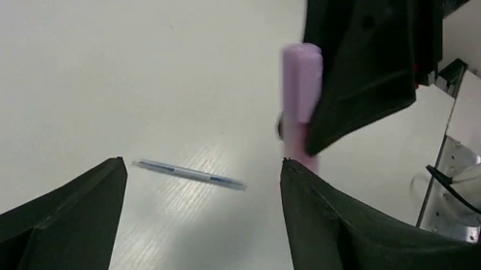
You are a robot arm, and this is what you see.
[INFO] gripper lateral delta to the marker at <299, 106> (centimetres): right by 5.3
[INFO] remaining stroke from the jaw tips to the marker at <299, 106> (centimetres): 5.9
